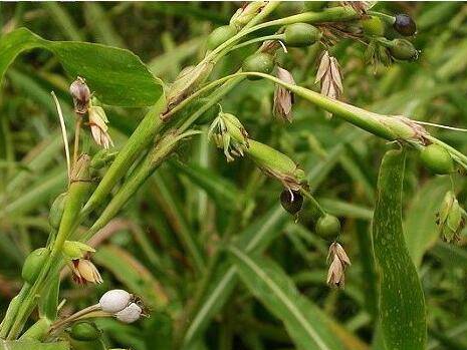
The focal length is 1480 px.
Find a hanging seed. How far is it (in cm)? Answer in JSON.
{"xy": [301, 35], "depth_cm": 35.6}
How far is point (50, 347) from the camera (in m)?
0.358
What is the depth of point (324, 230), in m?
0.370
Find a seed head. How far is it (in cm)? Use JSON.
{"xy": [283, 96], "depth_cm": 36.8}
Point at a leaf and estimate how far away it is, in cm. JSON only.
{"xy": [399, 284], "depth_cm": 40.0}
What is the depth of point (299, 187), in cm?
35.7
